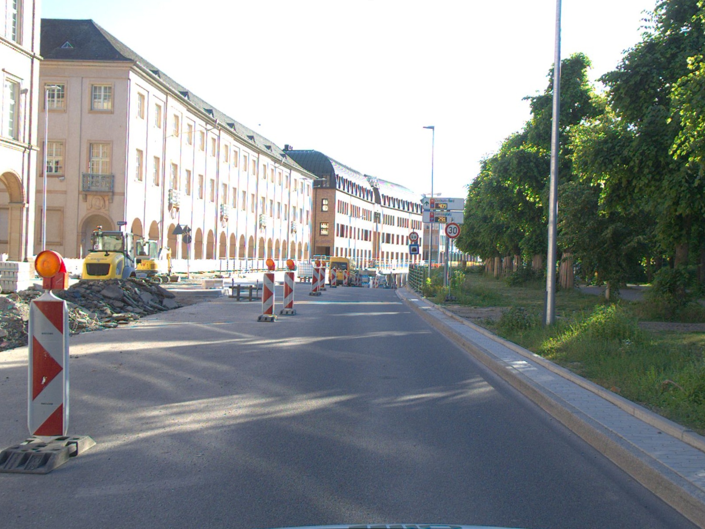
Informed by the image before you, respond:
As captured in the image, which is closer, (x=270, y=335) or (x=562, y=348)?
(x=562, y=348)

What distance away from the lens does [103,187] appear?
153 ft

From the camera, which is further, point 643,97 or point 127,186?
point 127,186

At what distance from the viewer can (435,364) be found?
10.9m

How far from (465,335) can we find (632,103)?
37.1 ft

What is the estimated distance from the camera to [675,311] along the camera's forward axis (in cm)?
2074

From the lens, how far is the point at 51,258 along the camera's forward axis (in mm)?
38212

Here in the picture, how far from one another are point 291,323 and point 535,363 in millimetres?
8605

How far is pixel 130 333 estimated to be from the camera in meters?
14.4

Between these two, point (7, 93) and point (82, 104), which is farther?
point (82, 104)

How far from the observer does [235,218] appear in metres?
73.5

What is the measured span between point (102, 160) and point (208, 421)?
43148 mm

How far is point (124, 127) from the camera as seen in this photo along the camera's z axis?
1825 inches

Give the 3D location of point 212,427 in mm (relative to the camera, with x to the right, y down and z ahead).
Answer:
(-1284, 1420, 6555)

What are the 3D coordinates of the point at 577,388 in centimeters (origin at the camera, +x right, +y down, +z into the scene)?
(257, 135, 809)

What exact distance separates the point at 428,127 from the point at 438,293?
15.4 meters

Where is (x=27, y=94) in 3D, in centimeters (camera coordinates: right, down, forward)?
(-1511, -756, 3344)

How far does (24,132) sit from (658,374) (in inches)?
1272

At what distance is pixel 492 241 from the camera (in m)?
51.2

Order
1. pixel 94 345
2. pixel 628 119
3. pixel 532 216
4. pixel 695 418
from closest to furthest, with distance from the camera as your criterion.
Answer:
pixel 695 418 < pixel 94 345 < pixel 628 119 < pixel 532 216

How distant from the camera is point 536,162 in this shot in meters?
34.2

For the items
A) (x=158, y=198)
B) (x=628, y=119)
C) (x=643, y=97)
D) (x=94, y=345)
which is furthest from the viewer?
(x=158, y=198)

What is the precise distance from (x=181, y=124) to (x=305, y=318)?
1630 inches
